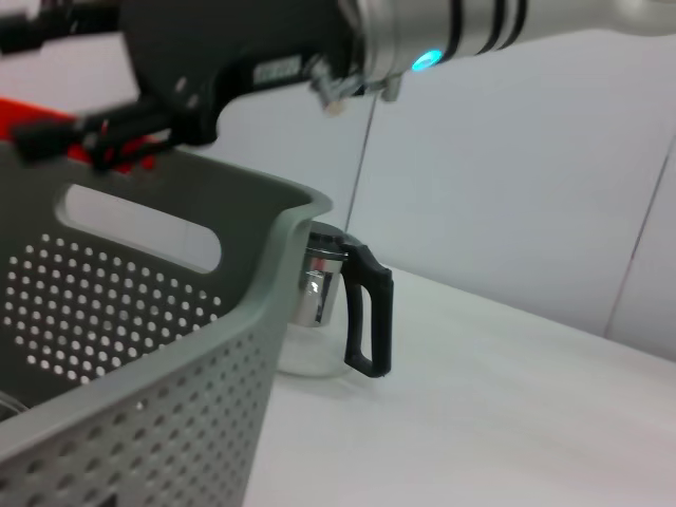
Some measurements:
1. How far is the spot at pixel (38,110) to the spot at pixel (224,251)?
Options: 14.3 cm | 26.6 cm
14.3 cm
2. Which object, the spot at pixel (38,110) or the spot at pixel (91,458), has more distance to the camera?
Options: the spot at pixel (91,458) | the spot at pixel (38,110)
the spot at pixel (38,110)
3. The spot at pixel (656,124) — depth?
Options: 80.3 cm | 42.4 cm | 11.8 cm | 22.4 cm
80.3 cm
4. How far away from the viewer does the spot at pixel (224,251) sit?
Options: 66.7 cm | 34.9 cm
34.9 cm
